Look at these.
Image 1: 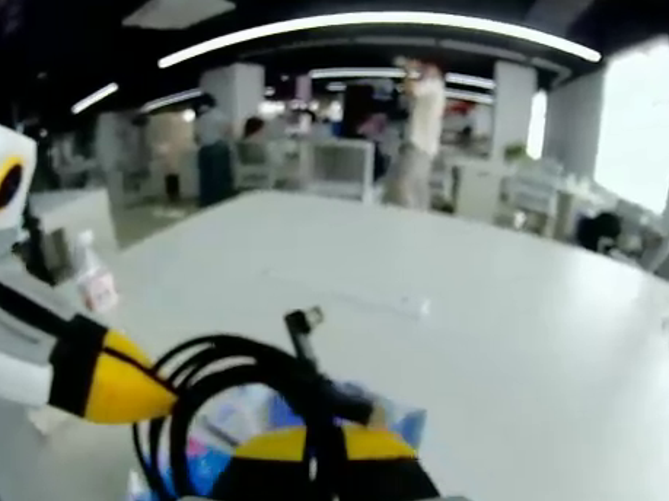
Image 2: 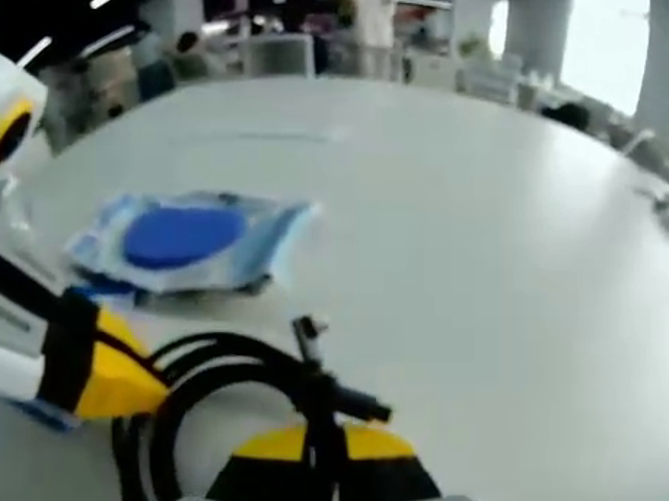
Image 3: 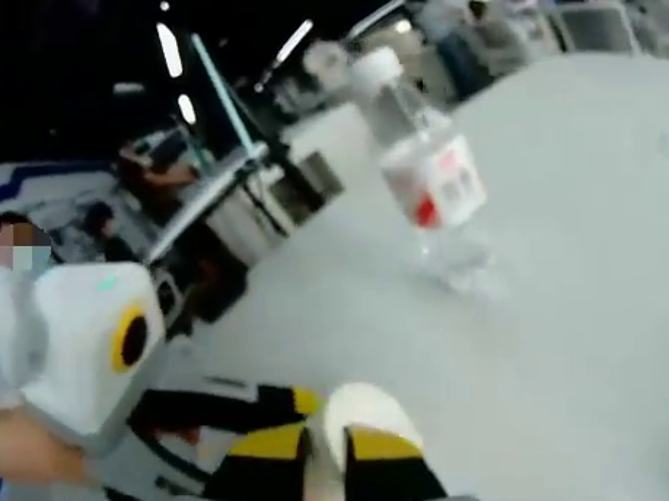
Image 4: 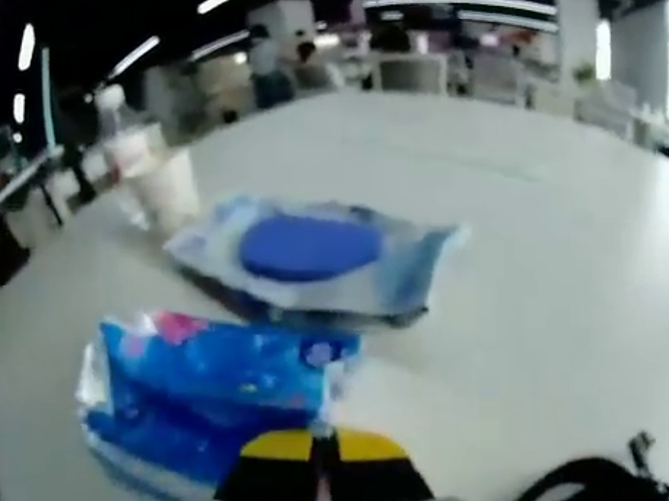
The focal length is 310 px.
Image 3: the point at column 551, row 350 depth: 14 centimeters.
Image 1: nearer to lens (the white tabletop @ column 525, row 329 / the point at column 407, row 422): The point at column 407, row 422.
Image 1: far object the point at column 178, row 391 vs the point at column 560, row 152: The point at column 560, row 152.
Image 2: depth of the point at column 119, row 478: 9 centimeters.
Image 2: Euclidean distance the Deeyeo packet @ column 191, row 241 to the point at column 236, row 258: 5 centimeters.
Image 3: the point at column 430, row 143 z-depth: 16 centimeters.
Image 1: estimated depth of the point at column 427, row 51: 440 centimeters.
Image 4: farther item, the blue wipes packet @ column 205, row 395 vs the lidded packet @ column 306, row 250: The lidded packet.
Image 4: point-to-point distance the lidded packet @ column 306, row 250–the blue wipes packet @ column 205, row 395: 12 centimeters.
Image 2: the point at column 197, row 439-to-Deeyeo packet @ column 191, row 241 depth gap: 9 centimeters.
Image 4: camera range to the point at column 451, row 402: 12 centimeters.
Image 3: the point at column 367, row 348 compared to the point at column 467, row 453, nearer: The point at column 467, row 453.
